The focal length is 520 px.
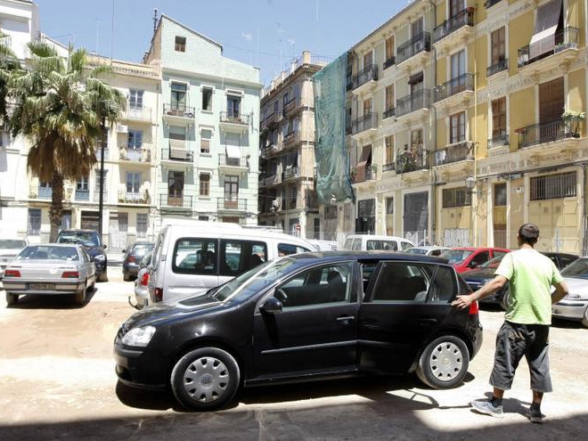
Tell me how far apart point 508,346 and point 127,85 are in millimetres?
41366

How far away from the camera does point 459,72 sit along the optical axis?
26.6 m

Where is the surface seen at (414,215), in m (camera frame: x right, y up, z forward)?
(6.97, 0.31, 29.73)

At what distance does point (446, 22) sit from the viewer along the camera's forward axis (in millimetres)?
26817

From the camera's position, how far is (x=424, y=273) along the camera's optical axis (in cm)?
594

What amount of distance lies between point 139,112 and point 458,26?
2563 centimetres

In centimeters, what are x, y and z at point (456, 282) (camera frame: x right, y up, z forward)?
(192, -74, 608)

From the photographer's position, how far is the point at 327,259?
18.4ft

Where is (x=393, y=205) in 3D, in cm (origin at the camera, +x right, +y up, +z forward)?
(611, 93, 3173)

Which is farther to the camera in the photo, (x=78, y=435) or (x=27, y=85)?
(x=27, y=85)

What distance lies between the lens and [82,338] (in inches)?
332

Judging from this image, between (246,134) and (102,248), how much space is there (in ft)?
91.1

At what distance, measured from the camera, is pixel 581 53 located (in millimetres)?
20087

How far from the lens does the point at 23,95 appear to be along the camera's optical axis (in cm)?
2146

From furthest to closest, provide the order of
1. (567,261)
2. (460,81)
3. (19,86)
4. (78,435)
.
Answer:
(460,81)
(19,86)
(567,261)
(78,435)

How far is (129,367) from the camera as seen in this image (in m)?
4.97

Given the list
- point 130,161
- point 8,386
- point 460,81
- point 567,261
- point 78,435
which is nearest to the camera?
point 78,435

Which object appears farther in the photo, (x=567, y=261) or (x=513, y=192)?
(x=513, y=192)

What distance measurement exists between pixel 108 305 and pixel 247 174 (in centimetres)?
3378

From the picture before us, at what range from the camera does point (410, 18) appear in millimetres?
30244

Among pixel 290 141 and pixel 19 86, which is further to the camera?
pixel 290 141

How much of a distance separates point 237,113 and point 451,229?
2493 cm

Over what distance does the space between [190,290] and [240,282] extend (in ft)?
5.98
